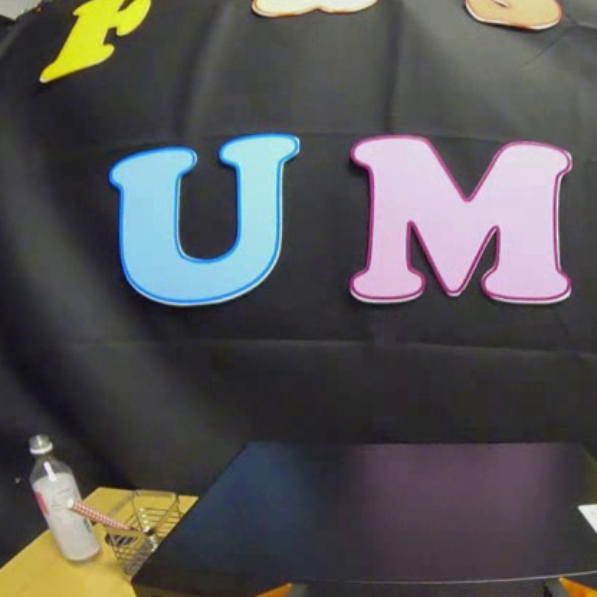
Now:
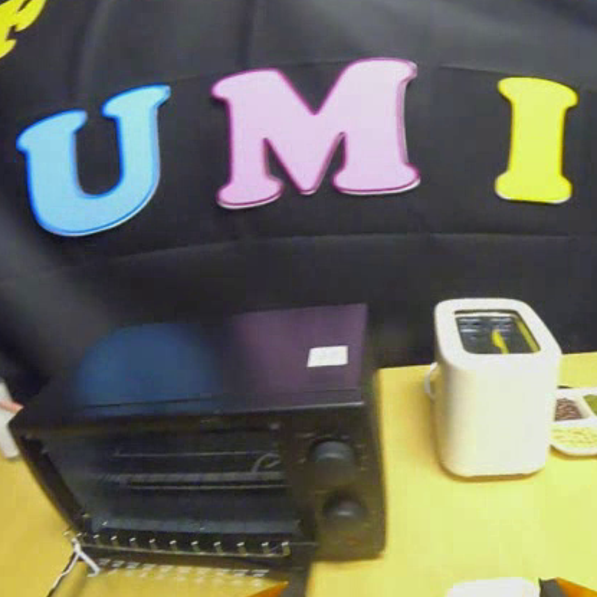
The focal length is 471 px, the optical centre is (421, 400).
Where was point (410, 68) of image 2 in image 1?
[566, 159]
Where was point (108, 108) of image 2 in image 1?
[225, 153]
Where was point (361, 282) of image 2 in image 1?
[500, 402]
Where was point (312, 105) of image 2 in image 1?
[465, 190]
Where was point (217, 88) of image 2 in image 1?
[358, 152]
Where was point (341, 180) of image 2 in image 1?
[491, 283]
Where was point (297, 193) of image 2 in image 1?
[441, 293]
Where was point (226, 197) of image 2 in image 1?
[361, 288]
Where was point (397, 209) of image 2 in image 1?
[543, 320]
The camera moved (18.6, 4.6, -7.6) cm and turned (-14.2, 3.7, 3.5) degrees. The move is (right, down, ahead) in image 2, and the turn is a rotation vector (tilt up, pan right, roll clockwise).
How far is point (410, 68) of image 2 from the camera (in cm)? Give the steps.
In image 1: (566, 159)
Lens distortion: too large to triangulate
Depth: about 63.0 cm
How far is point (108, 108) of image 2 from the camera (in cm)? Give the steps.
In image 1: (225, 153)
Lens distortion: too large to triangulate
Depth: about 53.2 cm
